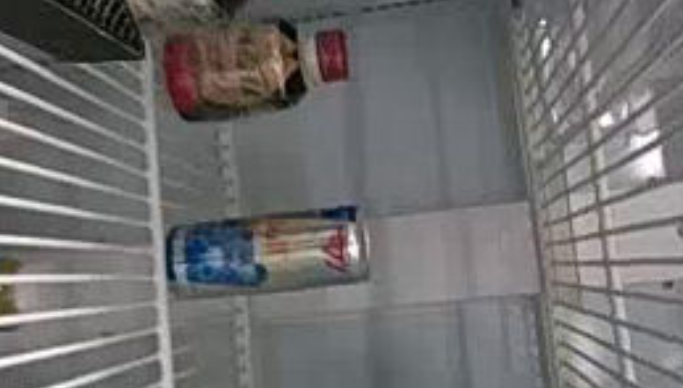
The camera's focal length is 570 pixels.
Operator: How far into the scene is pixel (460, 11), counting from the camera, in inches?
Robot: 21.5
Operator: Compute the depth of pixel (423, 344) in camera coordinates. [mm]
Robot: 528
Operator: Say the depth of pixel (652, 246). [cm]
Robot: 47.0
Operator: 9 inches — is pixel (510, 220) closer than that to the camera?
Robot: no
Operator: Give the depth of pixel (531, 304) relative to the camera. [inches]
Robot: 20.2
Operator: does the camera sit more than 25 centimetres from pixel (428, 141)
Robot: yes
